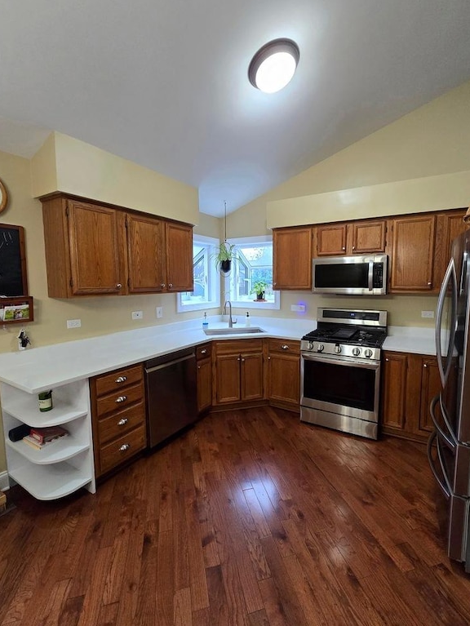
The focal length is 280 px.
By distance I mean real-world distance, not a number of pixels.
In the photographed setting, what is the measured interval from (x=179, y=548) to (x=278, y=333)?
220 cm

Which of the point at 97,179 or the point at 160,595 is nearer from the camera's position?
the point at 160,595

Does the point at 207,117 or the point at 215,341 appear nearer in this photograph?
the point at 207,117

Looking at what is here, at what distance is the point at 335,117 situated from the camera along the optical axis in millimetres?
2558

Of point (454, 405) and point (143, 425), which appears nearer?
point (454, 405)

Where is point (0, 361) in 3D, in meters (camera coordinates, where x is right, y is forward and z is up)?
(-1.69, 2.11, -0.35)

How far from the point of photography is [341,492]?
2084 mm

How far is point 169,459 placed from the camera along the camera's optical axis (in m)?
2.53

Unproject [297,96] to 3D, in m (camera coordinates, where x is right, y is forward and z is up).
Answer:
(0.50, 2.18, 1.73)

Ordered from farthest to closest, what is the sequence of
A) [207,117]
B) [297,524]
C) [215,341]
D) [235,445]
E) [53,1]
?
[215,341] > [235,445] > [207,117] > [297,524] > [53,1]

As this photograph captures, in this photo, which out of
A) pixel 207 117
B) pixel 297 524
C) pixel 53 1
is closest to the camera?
pixel 53 1

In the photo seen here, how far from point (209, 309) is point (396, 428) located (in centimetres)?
270

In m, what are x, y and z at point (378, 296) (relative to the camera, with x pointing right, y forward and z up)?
(1.64, 3.14, 0.19)

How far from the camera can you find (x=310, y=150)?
301 centimetres

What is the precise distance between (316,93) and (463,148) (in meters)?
1.57

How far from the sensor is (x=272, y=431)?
295 centimetres

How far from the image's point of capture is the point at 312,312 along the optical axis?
3586mm

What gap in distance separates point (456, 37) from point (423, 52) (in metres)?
0.22

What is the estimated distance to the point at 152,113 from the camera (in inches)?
81.5

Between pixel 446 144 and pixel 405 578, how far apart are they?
3436mm

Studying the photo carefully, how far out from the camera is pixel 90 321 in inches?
105

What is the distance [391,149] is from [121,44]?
266 cm

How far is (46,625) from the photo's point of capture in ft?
4.40
